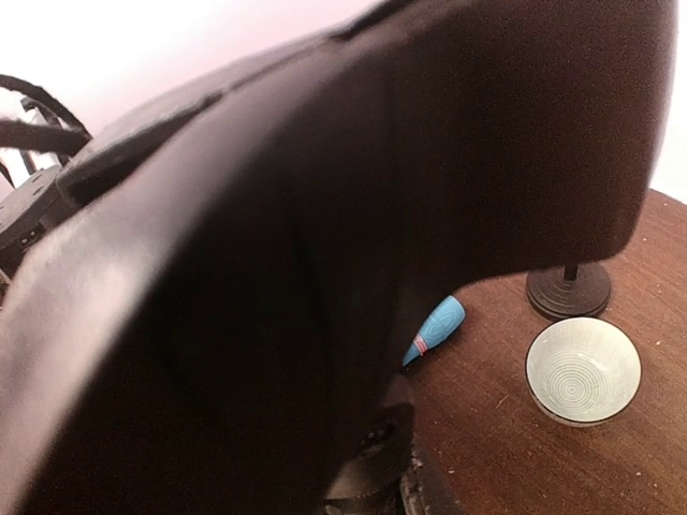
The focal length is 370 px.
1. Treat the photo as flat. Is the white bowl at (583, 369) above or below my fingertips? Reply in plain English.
In the photo, the white bowl at (583, 369) is above the fingertips.
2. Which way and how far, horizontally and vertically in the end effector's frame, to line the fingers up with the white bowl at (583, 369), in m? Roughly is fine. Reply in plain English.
Move the gripper 0.23 m to the right and 0.13 m down.
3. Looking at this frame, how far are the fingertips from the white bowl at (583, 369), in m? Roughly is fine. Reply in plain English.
0.31 m in a straight line.
